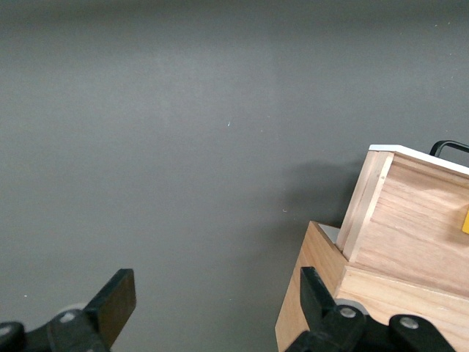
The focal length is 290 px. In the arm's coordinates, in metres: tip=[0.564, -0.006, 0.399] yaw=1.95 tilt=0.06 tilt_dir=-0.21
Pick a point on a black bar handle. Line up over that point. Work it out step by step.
Black bar handle: pixel (437, 148)
Going straight down, the gripper lands at: (238, 181)
Offset right in the image ≈ 0.289 m
Offset up in the image ≈ 0.067 m
Image right, in the arm's axes = (cos(yaw), sin(yaw)) = (cos(1.95), sin(1.95)) = (-0.370, 0.929)
Image up, in the arm's axes = (-sin(yaw), cos(yaw)) = (-0.929, -0.370)
Move = offset right × image right + offset up × image up = 0.289 × (-0.370, 0.929) + 0.067 × (-0.929, -0.370) = (-0.169, 0.244) m
Target = tip + move = (0.564, -0.006) + (-0.169, 0.244) = (0.395, 0.238) m
Length of the move = √((-0.169)² + 0.244²) = 0.297 m
Already lined up (within 0.02 m)? 0.297 ≥ 0.02, so no
